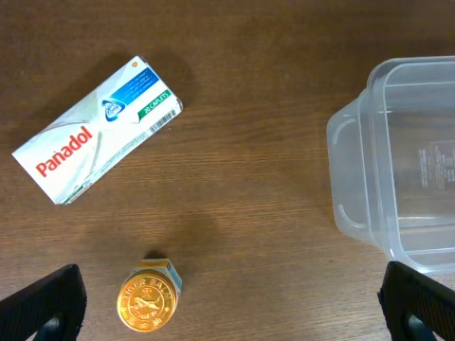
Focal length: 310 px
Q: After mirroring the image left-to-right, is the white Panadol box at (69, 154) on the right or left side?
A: right
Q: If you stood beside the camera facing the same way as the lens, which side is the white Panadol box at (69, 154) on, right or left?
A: left
